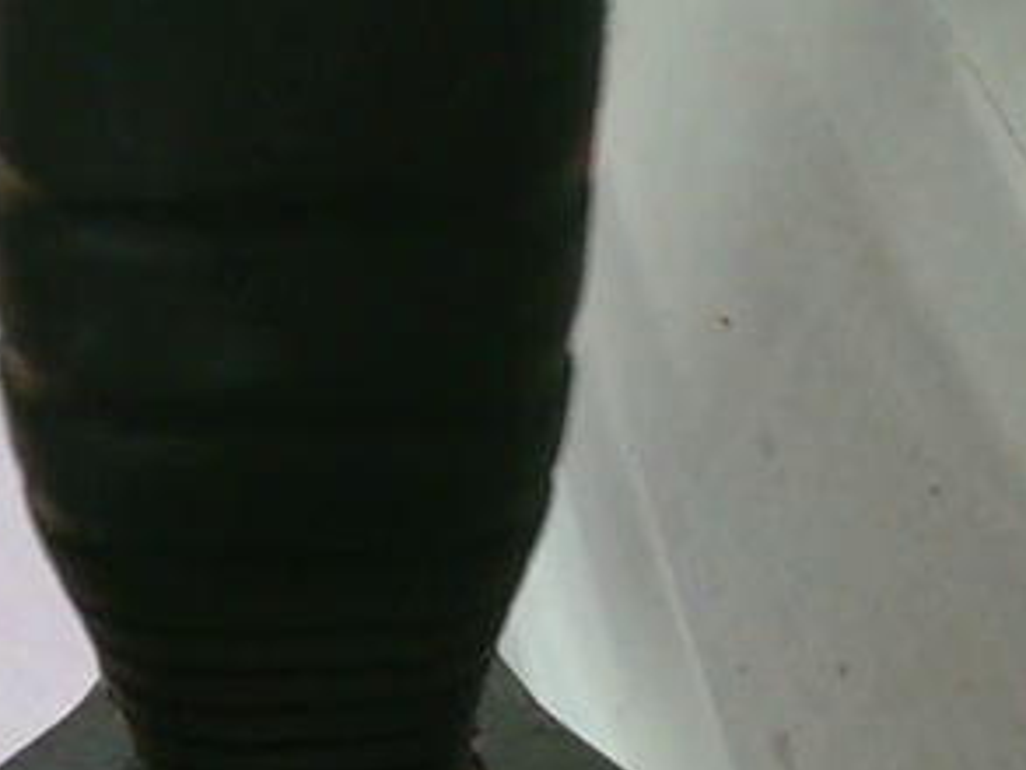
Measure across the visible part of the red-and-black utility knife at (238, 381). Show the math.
True span ~ 2.5 cm
Edges: (0, 373), (564, 392)
Span in pixels = sqrt((564 - 0)**2 + (392 - 373)**2) = 564 px
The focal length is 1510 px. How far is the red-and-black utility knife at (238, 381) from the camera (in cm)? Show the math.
Depth = focal length * true span / span in pixels = 1510 * 2.5 / 564 = 6.7 cm
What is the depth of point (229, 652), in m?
0.074
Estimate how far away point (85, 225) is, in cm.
6.0
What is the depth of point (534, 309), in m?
0.064
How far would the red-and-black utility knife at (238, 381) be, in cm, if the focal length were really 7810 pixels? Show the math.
Depth = focal length * true span / span in pixels = 7810 * 2.5 / 564 = 34.6 cm
